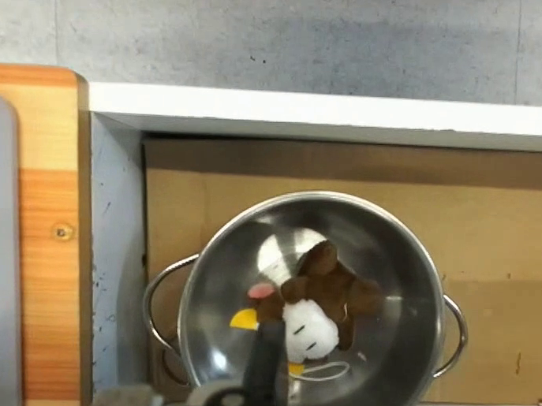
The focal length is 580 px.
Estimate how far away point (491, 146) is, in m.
0.294
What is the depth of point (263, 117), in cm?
23.5
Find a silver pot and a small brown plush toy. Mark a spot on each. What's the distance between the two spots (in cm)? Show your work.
Silver pot: pixel (360, 402), depth ≈ 29.0 cm
Small brown plush toy: pixel (346, 296), depth ≈ 28.8 cm
Gap across the image ≈ 5.4 cm
Depth gap = 29.0 - 28.8 = 0.2 cm
Distance = sqrt(gap across the image^2 + depth gap^2) = sqrt(5.4^2 + 0.2^2) = 5.4 cm
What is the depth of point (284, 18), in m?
0.759
